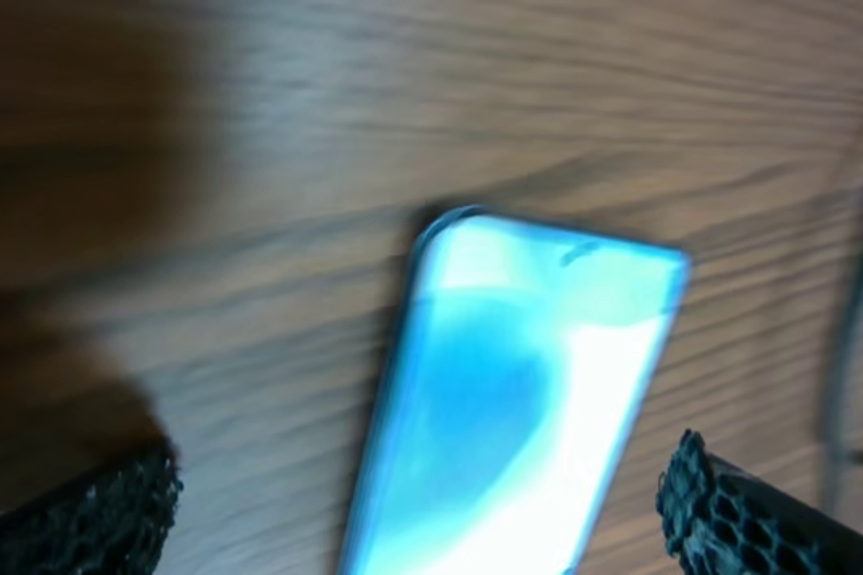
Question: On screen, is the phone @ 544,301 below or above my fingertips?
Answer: Above.

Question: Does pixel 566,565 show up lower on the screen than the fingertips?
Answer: Yes.

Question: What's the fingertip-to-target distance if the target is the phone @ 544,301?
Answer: About 4.5 cm.

